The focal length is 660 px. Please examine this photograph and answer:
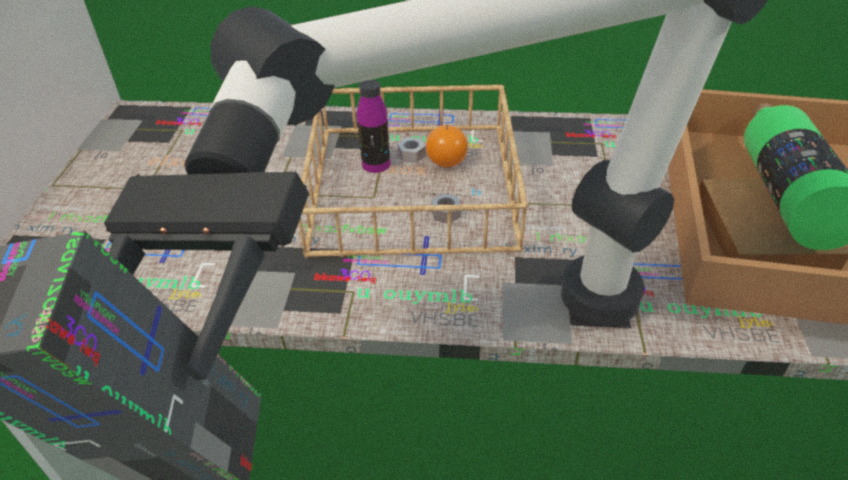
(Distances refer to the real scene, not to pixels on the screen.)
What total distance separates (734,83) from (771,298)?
2289 mm

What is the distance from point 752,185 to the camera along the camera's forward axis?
917mm

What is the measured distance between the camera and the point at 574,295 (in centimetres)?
77.5

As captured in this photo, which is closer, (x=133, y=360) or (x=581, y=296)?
(x=133, y=360)

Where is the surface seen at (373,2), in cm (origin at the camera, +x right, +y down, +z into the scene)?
(-26.4, -124.3, 342.9)

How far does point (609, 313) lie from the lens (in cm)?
76.2

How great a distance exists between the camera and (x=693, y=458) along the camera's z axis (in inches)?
59.29

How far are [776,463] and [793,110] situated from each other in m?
0.946

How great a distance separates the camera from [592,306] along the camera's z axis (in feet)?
2.501

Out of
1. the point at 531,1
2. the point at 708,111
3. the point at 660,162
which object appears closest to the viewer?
the point at 531,1

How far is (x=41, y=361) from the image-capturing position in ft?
0.956

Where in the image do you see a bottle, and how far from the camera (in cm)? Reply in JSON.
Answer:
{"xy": [800, 175], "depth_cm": 78.5}

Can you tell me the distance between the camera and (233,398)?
437 millimetres

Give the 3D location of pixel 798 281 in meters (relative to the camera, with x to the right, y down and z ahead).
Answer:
(0.427, 0.047, 0.747)

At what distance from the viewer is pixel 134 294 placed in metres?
0.352

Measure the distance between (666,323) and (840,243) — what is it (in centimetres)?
22.7

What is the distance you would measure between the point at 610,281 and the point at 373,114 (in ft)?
1.358
